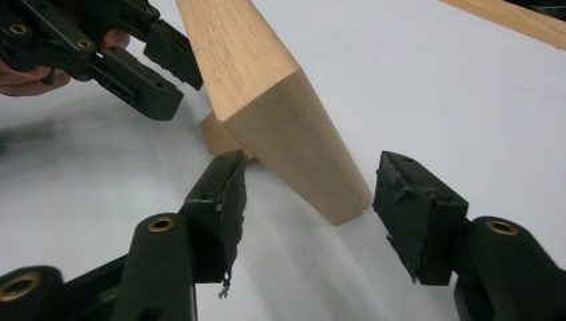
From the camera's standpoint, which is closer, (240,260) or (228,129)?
(228,129)

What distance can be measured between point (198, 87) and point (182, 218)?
136 mm

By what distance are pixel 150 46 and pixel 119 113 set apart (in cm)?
11.9

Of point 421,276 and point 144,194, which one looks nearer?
point 421,276

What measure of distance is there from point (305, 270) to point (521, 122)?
0.201 m

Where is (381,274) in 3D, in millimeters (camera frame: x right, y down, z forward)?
(55, 64, 161)

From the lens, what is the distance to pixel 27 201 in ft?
0.695

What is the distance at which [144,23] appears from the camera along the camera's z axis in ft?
0.576

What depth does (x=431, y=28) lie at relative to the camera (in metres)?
0.313

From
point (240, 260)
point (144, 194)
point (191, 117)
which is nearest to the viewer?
point (240, 260)

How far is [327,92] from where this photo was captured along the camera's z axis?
0.856ft

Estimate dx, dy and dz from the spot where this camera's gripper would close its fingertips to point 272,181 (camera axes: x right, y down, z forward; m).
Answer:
(-0.016, 0.008, 0.094)

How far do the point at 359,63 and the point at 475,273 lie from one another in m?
0.253

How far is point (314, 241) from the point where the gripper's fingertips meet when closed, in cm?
7.8

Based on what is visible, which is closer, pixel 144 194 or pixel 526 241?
pixel 526 241

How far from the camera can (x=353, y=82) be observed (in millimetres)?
267

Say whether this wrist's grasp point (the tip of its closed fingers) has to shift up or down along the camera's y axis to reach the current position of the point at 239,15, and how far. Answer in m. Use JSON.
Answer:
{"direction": "up", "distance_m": 0.061}

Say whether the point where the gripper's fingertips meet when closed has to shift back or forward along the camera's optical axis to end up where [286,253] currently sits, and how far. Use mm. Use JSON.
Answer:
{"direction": "forward", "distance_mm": 61}

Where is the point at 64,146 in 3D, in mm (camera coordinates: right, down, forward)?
(-185, -12, 244)

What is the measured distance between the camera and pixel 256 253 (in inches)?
6.89

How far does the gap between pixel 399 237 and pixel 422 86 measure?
0.210 meters

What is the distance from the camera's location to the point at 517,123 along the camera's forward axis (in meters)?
0.220

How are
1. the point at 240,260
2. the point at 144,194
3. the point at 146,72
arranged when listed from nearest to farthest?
the point at 146,72 < the point at 240,260 < the point at 144,194

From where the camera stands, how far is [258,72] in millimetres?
89

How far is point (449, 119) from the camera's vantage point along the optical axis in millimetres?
228

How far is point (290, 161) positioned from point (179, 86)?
0.212 meters

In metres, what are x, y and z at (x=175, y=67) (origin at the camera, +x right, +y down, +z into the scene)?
(-0.066, -0.057, 0.178)
